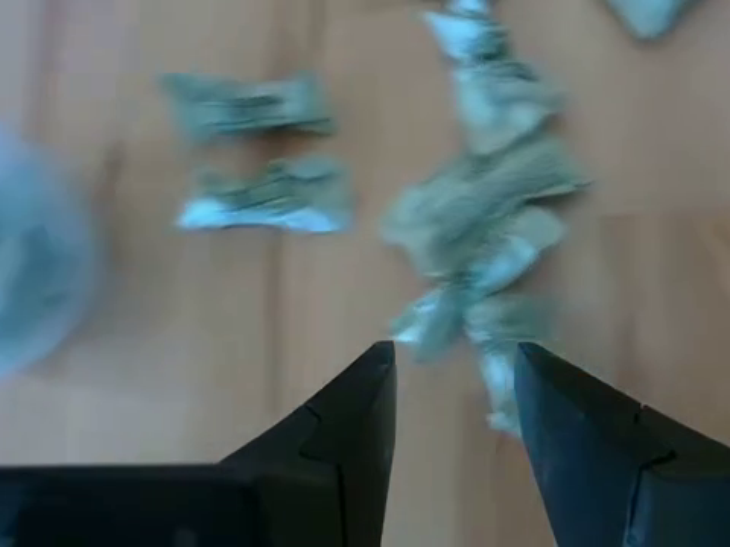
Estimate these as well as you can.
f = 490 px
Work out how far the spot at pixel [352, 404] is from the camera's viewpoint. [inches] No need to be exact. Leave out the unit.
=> 3
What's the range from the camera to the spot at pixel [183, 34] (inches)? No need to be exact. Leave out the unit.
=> 8
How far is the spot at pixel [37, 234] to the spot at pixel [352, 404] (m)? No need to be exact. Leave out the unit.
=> 0.14
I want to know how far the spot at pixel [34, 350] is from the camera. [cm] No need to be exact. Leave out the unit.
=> 17
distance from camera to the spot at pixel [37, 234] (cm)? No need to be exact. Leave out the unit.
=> 17
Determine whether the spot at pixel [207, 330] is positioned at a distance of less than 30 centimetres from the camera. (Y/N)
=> Y
